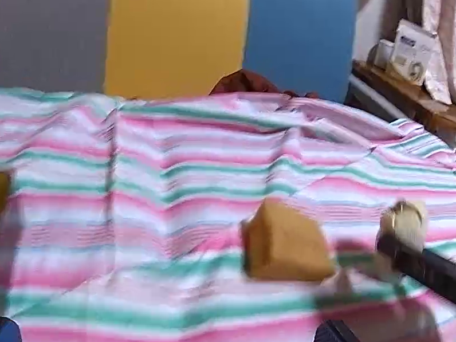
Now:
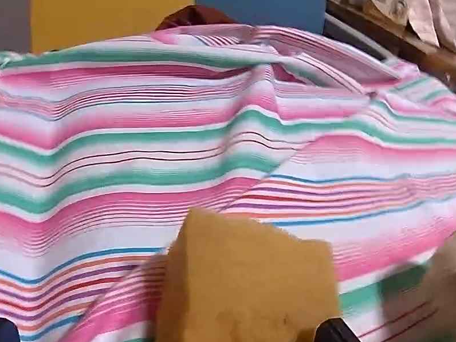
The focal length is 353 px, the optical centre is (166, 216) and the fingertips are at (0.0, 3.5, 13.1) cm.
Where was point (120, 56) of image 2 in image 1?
[200, 114]
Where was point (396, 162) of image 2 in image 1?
[380, 195]
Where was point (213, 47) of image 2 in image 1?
[261, 113]
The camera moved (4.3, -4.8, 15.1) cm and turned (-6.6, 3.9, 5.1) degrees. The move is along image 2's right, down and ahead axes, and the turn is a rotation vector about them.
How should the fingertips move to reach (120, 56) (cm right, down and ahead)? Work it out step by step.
In image 1: (200, 114)
Lens distortion: too large to triangulate
Estimated depth ≈ 29.0 cm
Right of the camera ≈ -4.1 cm
Down from the camera ≈ -14.3 cm
From the fingertips = (right, down, depth) − fingertips = (-4.1, -14.3, 29.0) − (0.0, 3.5, 13.1) = (-4.1, -17.8, 15.9) cm
Between the fingers? no
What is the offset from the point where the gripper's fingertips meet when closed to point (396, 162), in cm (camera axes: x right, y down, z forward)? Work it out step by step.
In image 1: (380, 195)
Lens distortion: too large to triangulate
Estimated depth ≈ 25.3 cm
Right of the camera ≈ 19.8 cm
Down from the camera ≈ -4.6 cm
From the fingertips = (right, down, depth) − fingertips = (19.8, -4.6, 25.3) − (0.0, 3.5, 13.1) = (19.8, -8.1, 12.2) cm
Between the fingers? no
